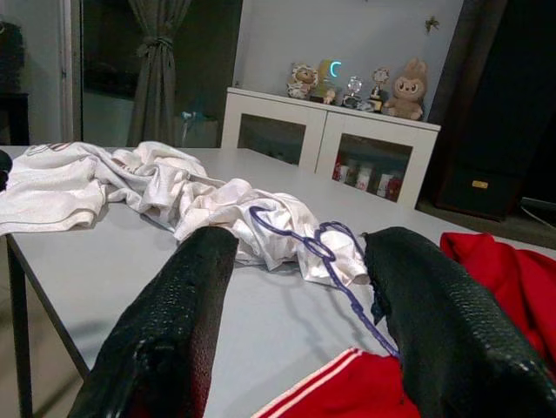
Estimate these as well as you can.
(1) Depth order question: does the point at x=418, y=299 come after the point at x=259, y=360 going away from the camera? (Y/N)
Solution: N
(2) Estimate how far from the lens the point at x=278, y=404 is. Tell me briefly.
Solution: The depth of the point at x=278, y=404 is 21.9 cm.
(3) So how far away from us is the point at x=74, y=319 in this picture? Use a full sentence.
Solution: Relative to the camera, the point at x=74, y=319 sits at a depth of 28.6 cm.
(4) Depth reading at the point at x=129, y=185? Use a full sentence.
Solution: The distance from the camera to the point at x=129, y=185 comes out to 52.5 cm.
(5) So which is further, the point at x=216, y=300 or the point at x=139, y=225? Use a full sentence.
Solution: Out of the point at x=216, y=300 and the point at x=139, y=225, the one further from the camera is the point at x=139, y=225.
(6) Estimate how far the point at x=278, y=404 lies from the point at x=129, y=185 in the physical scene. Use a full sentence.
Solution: The distance of the point at x=129, y=185 from the point at x=278, y=404 is about 40.9 cm.
